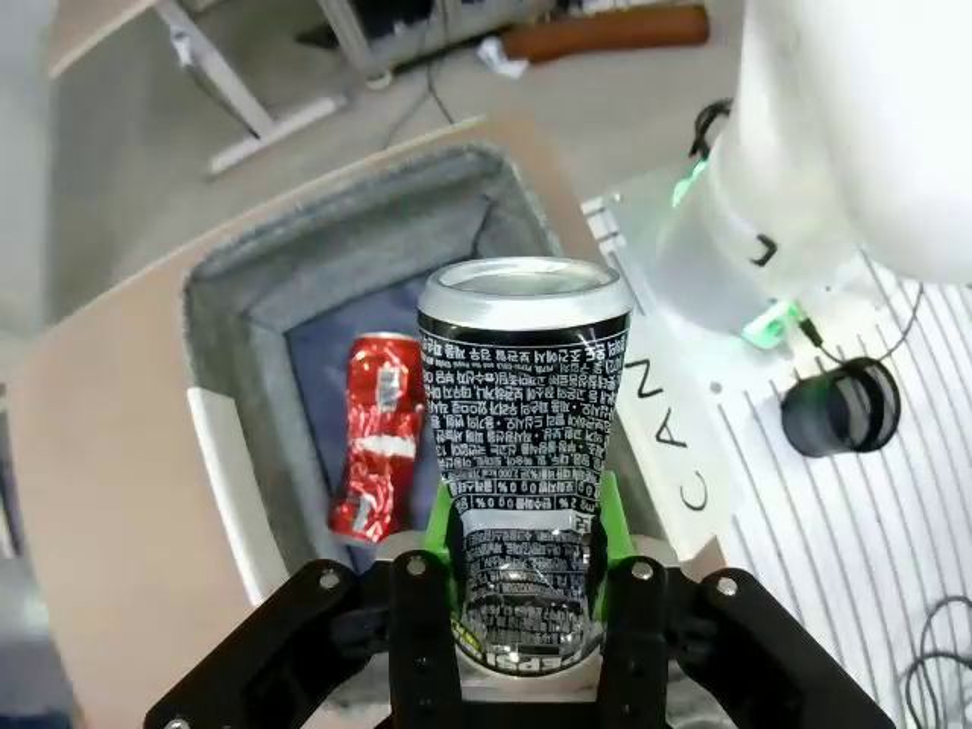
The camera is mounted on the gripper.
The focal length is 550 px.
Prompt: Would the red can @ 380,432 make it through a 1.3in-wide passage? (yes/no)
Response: no

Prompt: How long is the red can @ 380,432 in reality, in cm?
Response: about 13.0cm

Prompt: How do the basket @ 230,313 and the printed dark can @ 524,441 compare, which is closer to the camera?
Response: the printed dark can

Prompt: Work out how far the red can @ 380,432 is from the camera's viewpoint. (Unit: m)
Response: about 0.330m

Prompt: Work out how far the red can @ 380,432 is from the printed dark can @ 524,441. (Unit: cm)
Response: about 22.8cm

